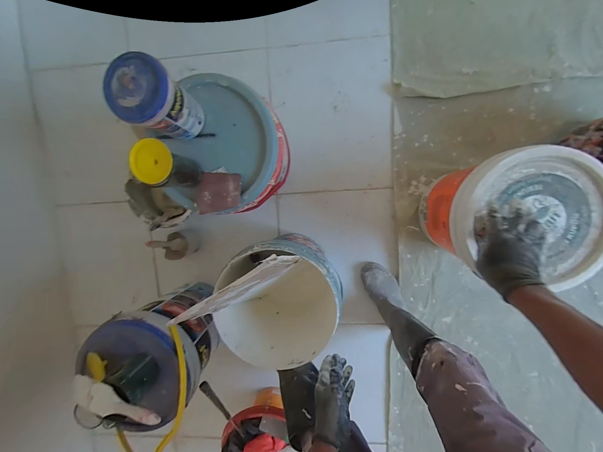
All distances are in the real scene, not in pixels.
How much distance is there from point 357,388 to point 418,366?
566mm

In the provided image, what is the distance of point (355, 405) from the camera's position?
3.584 feet

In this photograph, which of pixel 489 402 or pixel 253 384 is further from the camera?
pixel 253 384

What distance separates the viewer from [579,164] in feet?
1.837

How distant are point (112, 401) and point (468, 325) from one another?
42.96 inches

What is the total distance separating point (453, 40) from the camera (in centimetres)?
88.7

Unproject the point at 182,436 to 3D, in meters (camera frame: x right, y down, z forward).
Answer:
(-0.527, 0.927, 1.194)

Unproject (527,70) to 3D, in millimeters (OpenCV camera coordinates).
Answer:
(707, -488, 848)

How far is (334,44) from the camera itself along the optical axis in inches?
36.59

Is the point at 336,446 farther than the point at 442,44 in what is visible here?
No

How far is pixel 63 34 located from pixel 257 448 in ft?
5.080

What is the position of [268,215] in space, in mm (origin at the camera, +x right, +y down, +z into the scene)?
(-120, -38, 993)

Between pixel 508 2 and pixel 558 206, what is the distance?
27.91 inches

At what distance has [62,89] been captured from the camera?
96.2 centimetres

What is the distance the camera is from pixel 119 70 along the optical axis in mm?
461

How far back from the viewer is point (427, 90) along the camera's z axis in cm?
89.8

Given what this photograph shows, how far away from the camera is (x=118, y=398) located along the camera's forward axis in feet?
1.923

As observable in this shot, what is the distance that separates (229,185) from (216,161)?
74 millimetres

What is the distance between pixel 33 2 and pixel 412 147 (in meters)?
1.341

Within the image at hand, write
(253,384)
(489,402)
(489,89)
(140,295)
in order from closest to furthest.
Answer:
1. (489,402)
2. (489,89)
3. (140,295)
4. (253,384)

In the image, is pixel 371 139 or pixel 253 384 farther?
pixel 253 384

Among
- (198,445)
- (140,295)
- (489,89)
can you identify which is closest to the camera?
(489,89)

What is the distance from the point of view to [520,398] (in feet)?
3.315
